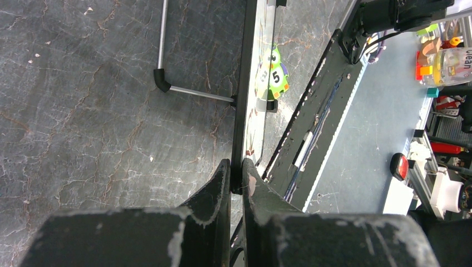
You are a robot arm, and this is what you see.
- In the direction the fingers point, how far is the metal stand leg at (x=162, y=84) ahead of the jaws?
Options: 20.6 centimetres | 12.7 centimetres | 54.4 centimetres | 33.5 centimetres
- 12.7 centimetres
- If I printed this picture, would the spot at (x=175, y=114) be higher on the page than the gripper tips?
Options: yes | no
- yes
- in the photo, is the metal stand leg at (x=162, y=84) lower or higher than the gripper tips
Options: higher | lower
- higher
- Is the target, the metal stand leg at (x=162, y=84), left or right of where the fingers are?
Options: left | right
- left
